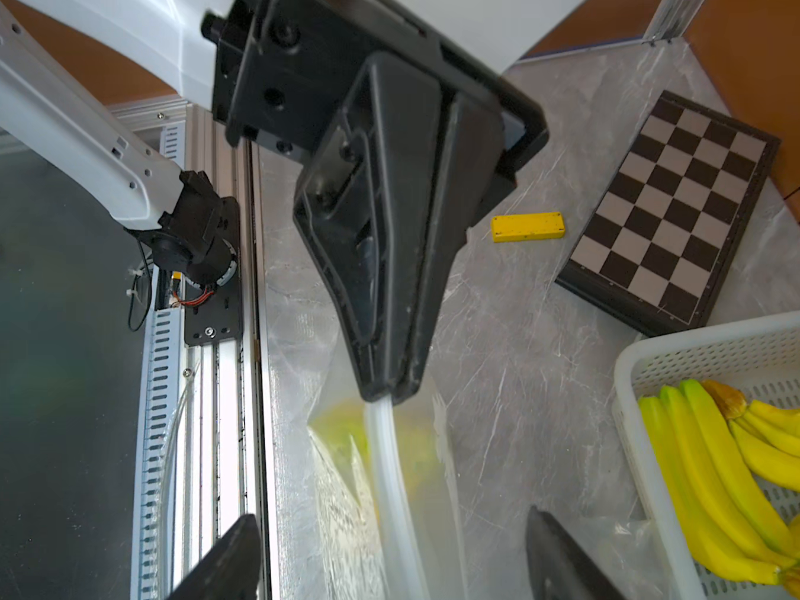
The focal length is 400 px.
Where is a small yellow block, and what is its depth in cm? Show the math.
Location: (539, 225)
Endpoints: (492, 229), (564, 225)
Span in pixels = √((564 − 492)² + (229 − 225)²) = 72 px
Real span ≈ 9.5 cm
Distance from the camera = focal length × real span ÷ span in pixels = 400 × 9.5 ÷ 72 = 52.8 cm
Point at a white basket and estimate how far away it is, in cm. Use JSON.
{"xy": [776, 356], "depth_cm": 42.5}
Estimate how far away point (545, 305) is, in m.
0.501
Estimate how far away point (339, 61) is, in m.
0.111
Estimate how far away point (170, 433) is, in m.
0.462
